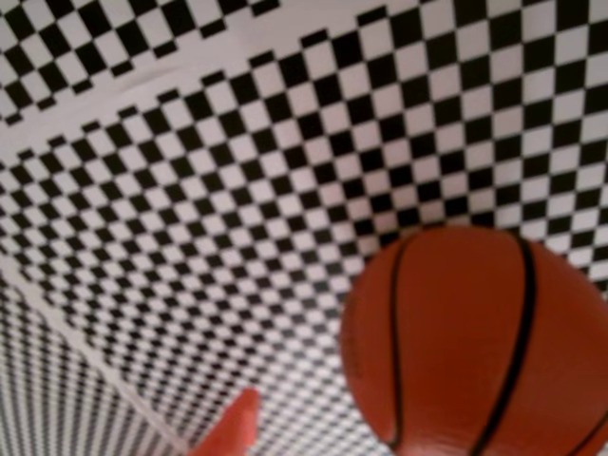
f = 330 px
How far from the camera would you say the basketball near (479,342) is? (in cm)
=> about 6.0 cm
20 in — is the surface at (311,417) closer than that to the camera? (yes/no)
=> yes
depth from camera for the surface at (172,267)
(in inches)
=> about 4.5 in
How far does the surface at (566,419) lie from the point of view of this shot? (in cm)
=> about 5.6 cm
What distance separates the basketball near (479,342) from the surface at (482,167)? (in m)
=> about 0.046 m
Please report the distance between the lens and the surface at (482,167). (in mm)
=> about 84 mm
